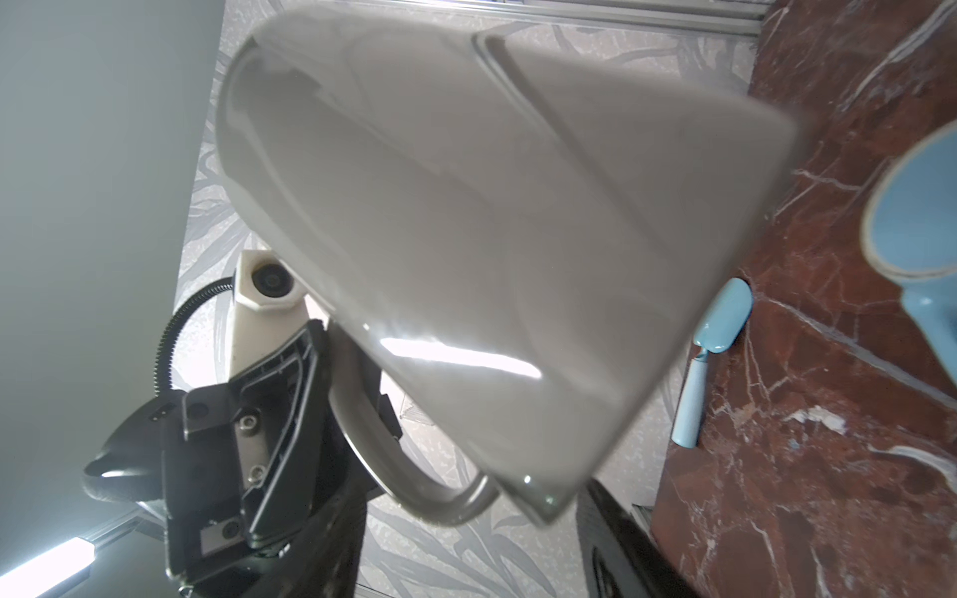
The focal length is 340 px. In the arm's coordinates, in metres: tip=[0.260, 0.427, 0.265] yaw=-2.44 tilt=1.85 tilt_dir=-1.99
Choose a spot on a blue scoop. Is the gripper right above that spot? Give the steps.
Blue scoop: pixel (725, 316)
Spot straight below the gripper: (462, 494)
Offset right in the picture ≈ 0.294 m
Offset up in the picture ≈ 0.208 m
Picture right, in the arm's axes = (cos(yaw), sin(yaw)) = (cos(-2.44), sin(-2.44)) = (-0.764, -0.645)
Picture up, in the arm's axes = (-sin(yaw), cos(yaw)) = (0.645, -0.764)
Move = offset right × picture right + offset up × picture up = 0.294 × (-0.764, -0.645) + 0.208 × (0.645, -0.764) = (-0.090, -0.349) m
Goal = tip + move = (0.260, 0.427) + (-0.090, -0.349) = (0.170, 0.078) m
Length of the move = √((-0.090)² + (-0.349)²) = 0.360 m
Lined up (within 0.02 m)? 0.360 ≥ 0.02, so no
